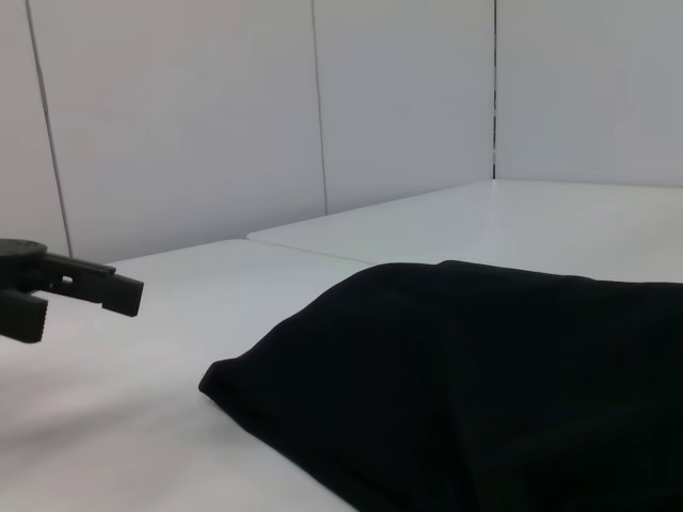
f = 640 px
Tell me: the point at x=72, y=142 or the point at x=418, y=86, which is nearer the camera? point at x=72, y=142
Tell me: the point at x=185, y=367 or the point at x=557, y=51, which is nearer the camera? point at x=185, y=367
Tell me: the point at x=250, y=368 or the point at x=160, y=165, which is nearer the camera? point at x=250, y=368
How far off is the point at x=74, y=356 from whoever took this picture? (Unit: centimeters) Number only. 46.9
So how far is the point at x=185, y=367 from the point at x=250, y=368? (Unit: centimeters) Number only. 5.5
Estimate how far the point at x=418, y=86 lies from the point at x=557, y=51 in the physical scene. (Unit: centimeters) Number only. 24.3
